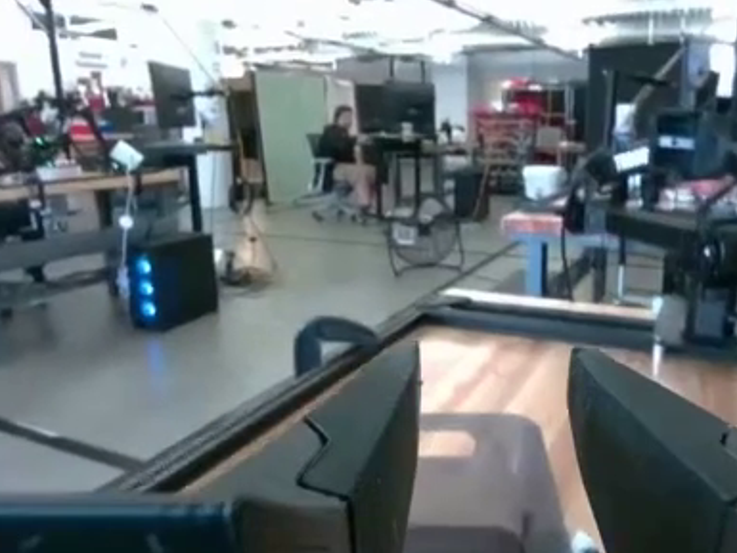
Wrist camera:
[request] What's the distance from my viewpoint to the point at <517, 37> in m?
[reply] Approx. 5.06 meters.
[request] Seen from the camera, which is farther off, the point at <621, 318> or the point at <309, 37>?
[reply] The point at <309, 37>.
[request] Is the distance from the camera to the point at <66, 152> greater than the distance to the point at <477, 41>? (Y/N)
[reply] N.
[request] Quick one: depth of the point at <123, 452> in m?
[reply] Approx. 2.29 meters.
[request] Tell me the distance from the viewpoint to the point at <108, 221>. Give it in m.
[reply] Approx. 3.86 meters.
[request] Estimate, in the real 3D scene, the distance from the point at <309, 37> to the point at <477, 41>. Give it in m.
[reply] Approx. 1.48 meters.
